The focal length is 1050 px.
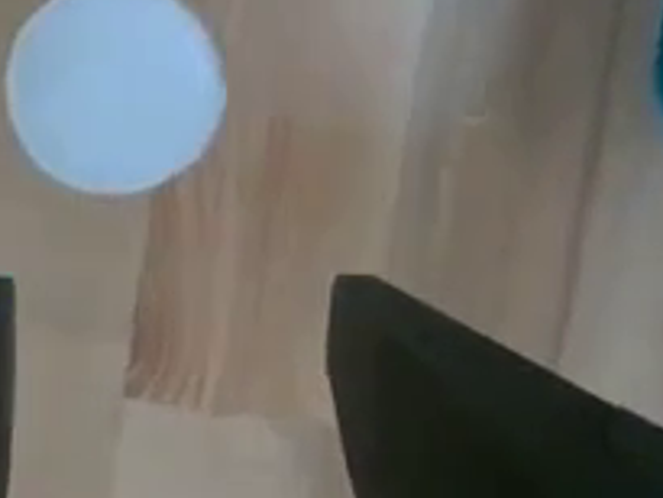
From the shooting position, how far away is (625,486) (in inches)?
2.81

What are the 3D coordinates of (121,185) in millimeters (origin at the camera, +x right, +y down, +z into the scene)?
(-25, -7, 126)

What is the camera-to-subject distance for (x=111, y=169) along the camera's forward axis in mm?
125

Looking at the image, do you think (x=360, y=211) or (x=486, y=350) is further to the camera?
(x=360, y=211)

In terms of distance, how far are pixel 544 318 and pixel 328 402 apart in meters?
0.042

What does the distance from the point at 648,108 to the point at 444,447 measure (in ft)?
0.438

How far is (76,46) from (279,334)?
0.089 metres

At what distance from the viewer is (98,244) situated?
18.8 cm

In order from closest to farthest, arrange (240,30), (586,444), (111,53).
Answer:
(586,444) → (111,53) → (240,30)

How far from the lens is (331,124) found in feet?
0.632

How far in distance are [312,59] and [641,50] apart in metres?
0.059

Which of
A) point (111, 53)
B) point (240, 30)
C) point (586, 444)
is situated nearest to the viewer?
point (586, 444)

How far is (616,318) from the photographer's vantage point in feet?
0.693

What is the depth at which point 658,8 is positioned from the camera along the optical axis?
0.660 feet

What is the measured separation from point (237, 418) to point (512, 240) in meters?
0.059

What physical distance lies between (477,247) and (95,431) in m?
0.077

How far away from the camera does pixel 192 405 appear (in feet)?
0.647

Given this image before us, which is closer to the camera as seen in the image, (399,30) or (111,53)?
(111,53)

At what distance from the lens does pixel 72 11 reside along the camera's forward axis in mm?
120

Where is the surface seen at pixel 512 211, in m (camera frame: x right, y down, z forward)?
(0.031, -0.007, 0.203)

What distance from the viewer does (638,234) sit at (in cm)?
20.9

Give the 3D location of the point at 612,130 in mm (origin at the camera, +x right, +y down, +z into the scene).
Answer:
(49, -22, 204)
